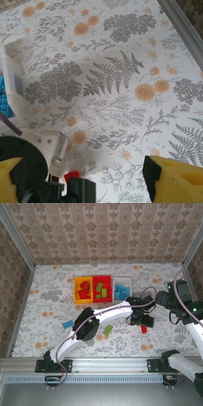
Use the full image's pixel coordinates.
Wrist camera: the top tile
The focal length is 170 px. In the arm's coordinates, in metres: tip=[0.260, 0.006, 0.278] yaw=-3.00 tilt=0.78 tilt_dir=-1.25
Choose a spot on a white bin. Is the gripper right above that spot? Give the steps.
White bin: at (14, 84)
Going straight down, the gripper lands at: (106, 158)
Gap right in the image ≈ -0.192 m
Gap up in the image ≈ 0.160 m
Image right, in the arm's axes = (cos(yaw), sin(yaw)) = (cos(-3.00), sin(-3.00)) = (-0.990, -0.141)
Image up, in the arm's axes = (-sin(yaw), cos(yaw)) = (0.141, -0.990)
Move = gap right × image right + gap up × image up = -0.192 × (-0.990, -0.141) + 0.160 × (0.141, -0.990) = (0.213, -0.131) m
New position = tip + move = (0.260, 0.006) + (0.213, -0.131) = (0.473, -0.125) m
Length of the move = √(0.213² + (-0.131)²) = 0.250 m
Lined up (within 0.02 m)? 0.250 ≥ 0.02, so no
